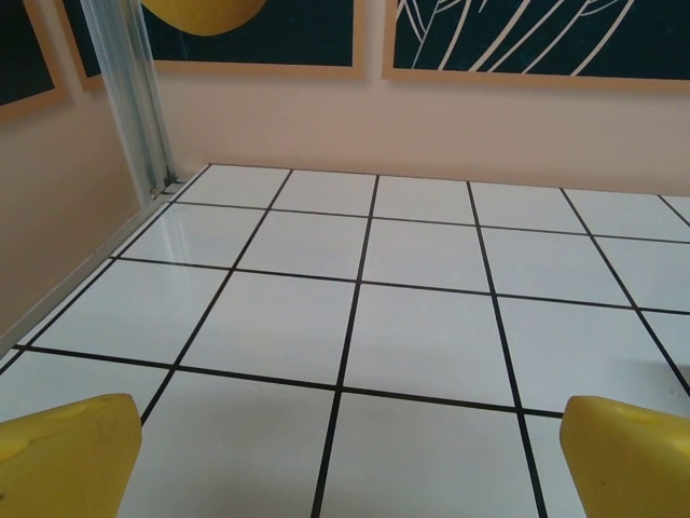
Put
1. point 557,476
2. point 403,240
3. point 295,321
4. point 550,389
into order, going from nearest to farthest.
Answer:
point 557,476, point 550,389, point 295,321, point 403,240

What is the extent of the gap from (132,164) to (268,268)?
25.6 centimetres

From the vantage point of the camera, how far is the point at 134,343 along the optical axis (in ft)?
0.881

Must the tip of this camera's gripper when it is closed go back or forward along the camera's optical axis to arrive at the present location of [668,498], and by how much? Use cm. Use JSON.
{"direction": "back", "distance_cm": 2.8}

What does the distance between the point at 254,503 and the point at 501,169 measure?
41.2 centimetres

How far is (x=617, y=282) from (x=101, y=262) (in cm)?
40.7

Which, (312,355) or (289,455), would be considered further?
(312,355)

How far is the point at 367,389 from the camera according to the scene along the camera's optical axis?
0.243 metres

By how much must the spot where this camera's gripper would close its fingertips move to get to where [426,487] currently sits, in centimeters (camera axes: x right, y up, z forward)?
(3.7, -7.1, 10.3)

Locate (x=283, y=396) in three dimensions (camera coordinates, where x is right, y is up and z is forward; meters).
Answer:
(-0.033, -0.075, 0.237)

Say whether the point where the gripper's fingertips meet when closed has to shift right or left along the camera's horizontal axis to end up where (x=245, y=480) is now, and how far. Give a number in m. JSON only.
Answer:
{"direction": "left", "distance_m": 0.047}

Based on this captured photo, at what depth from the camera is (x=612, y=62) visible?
1.317ft

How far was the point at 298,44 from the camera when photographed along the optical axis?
1.410 ft

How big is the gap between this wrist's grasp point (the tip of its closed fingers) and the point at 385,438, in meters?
0.137

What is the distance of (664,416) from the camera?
0.080 meters

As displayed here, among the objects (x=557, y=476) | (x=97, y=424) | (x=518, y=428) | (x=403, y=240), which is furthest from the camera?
(x=403, y=240)

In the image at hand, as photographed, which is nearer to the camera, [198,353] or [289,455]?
[289,455]

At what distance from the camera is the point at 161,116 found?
48.5cm

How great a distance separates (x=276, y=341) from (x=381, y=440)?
0.093 metres

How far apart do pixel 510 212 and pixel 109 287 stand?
1.176 feet

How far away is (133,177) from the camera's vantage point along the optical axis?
0.480 m

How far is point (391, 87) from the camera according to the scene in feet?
1.445

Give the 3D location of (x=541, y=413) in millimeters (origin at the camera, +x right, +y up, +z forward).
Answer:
(108, -83, 230)

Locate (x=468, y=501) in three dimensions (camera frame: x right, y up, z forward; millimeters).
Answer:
(57, -108, 191)

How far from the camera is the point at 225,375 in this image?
250 millimetres

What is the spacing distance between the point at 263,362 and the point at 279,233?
0.149 metres

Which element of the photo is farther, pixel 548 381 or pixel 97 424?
pixel 548 381
